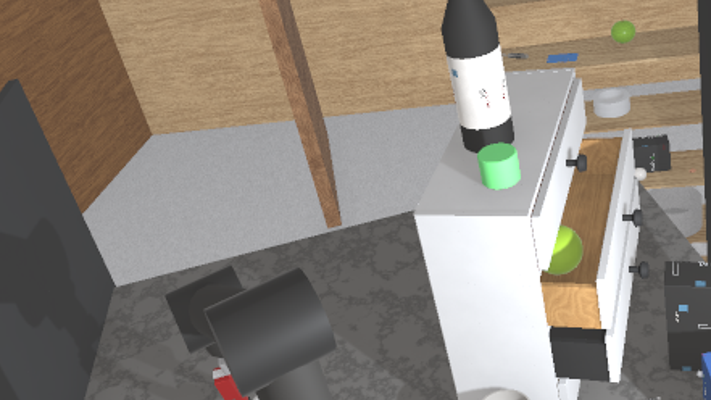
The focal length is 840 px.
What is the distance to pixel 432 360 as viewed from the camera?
4.785 ft

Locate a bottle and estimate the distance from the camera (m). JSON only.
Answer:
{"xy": [474, 57], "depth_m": 1.125}

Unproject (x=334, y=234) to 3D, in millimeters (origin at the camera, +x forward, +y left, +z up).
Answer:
(1869, 46, -76)

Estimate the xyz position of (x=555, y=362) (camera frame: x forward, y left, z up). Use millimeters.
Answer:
(1194, -285, -230)

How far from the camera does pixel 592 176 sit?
4.722ft

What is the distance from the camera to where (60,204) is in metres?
1.709

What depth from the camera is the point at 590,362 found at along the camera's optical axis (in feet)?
3.841

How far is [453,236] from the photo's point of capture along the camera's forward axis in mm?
1107

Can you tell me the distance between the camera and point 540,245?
1.085 meters

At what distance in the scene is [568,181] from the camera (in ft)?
4.083

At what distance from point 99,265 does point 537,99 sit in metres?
1.044

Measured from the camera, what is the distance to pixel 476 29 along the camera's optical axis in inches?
43.57
